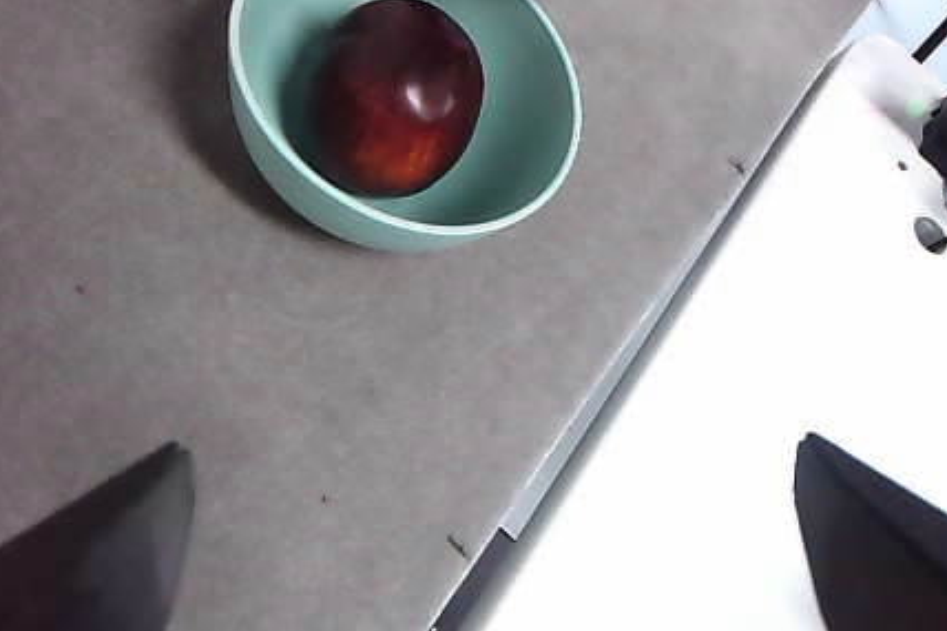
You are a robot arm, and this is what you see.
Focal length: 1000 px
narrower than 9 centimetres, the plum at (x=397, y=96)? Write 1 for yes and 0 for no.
1

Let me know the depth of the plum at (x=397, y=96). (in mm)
315

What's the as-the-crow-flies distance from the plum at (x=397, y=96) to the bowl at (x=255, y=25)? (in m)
0.058

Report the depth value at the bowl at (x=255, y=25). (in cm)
33.4

